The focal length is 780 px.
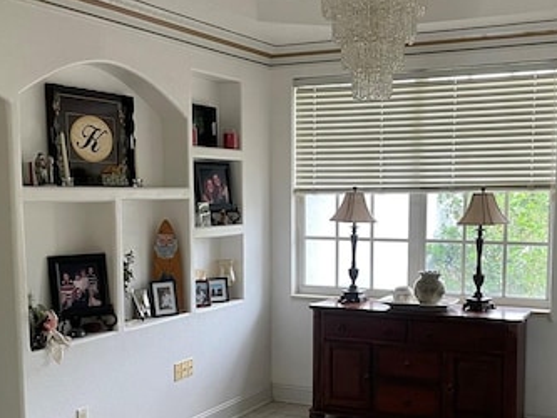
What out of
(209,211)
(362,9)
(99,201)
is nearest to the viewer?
(362,9)

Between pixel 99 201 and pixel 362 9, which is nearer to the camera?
pixel 362 9

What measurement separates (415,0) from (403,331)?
222cm

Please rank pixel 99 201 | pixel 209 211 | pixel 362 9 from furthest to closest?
pixel 209 211
pixel 99 201
pixel 362 9

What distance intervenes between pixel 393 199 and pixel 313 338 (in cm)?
115

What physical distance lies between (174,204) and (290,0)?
1.43 meters

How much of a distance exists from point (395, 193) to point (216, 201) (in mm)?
1259

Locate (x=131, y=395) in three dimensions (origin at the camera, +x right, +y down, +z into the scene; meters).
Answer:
(-0.85, 1.07, 4.41)

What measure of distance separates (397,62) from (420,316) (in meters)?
1.84

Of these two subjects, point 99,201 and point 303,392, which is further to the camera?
point 303,392

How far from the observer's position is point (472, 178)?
523 centimetres

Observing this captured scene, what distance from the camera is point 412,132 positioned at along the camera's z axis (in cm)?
542

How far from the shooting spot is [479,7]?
15.4 feet

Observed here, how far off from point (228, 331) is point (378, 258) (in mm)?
1210

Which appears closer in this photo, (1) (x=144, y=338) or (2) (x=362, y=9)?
(2) (x=362, y=9)

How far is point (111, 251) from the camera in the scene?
4.29m

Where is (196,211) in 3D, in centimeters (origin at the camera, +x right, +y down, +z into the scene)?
(-53, 2, 506)

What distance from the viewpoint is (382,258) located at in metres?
5.59

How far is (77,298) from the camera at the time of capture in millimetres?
4148

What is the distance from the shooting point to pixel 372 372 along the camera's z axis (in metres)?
5.02

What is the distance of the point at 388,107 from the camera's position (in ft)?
18.1

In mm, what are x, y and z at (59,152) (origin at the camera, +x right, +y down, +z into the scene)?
(-1114, -280, 4035)

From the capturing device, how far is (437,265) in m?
5.39
